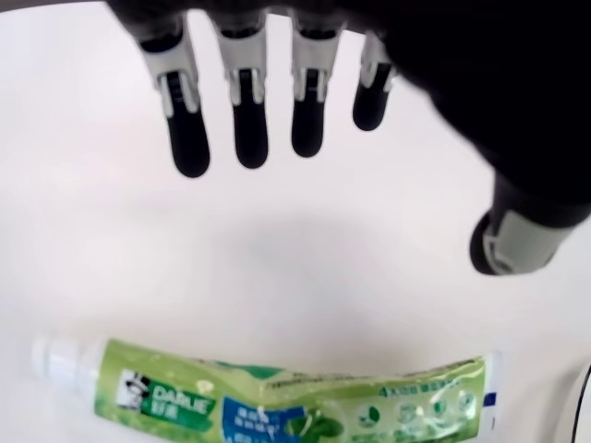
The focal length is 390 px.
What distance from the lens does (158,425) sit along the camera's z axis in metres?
0.09

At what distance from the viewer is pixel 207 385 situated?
0.338 feet

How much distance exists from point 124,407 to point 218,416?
1.07 inches

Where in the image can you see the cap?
(57, 359)

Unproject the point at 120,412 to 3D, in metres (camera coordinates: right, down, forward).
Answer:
(-0.048, 0.053, 0.088)

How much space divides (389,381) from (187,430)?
2.55 inches

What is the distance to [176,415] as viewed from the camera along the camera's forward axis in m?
0.09

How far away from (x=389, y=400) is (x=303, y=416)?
2.7 cm

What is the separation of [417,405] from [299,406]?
1.49 inches

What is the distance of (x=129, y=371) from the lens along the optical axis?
0.09 m

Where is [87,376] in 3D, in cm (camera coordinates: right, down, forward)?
(-5.9, 4.4, 9.0)

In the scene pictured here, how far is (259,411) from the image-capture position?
0.11 metres

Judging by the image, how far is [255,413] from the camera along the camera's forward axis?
10.7cm

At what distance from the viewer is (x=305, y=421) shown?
0.339ft

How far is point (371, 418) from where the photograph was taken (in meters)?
0.10
